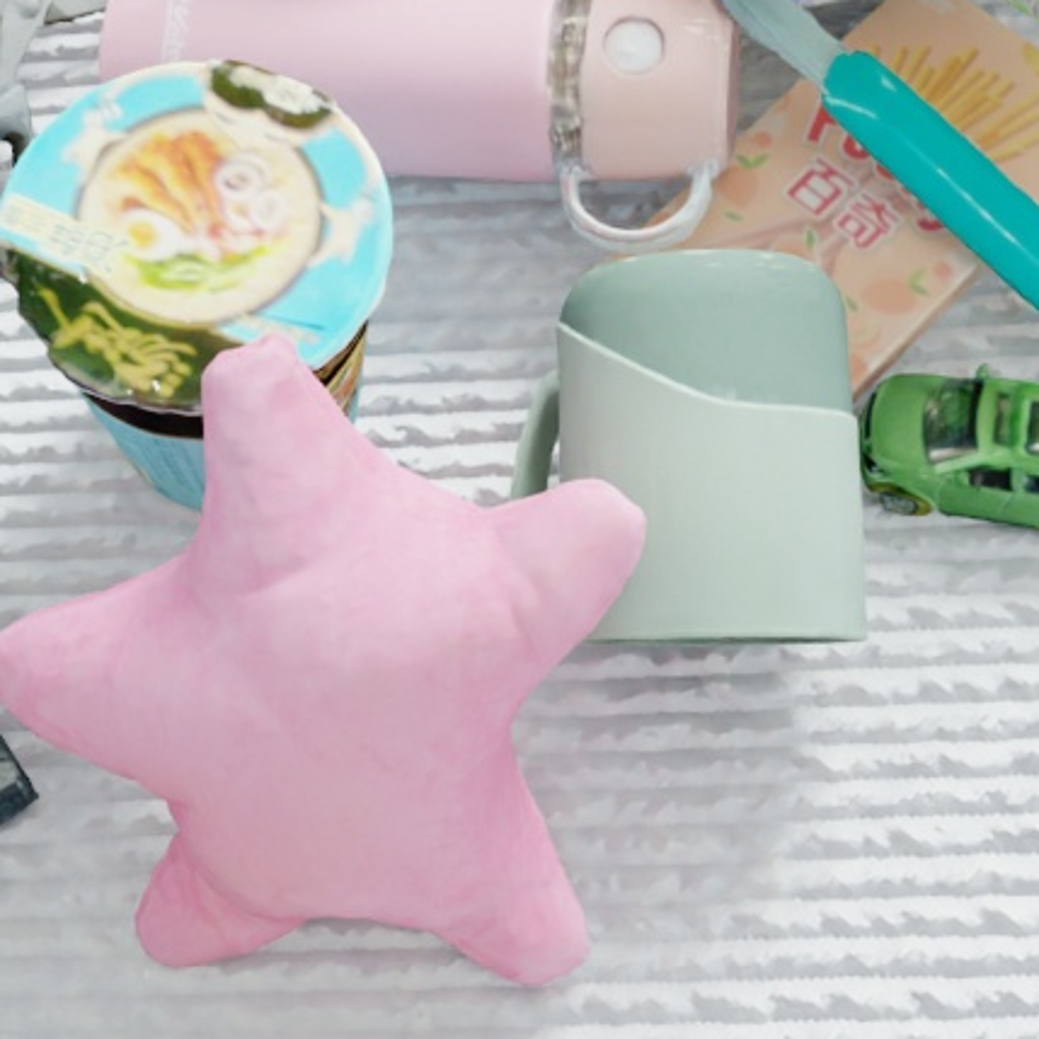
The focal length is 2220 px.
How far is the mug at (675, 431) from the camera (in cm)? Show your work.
Edge pixels: (695, 248), (693, 643)
True span ≈ 11.3 cm
Span in the image = √((695 − 693)² + (643 − 248)²) = 395 px
Depth = focal length × true span ÷ span in the image = 2220 × 11.3 ÷ 395 = 63.5 cm
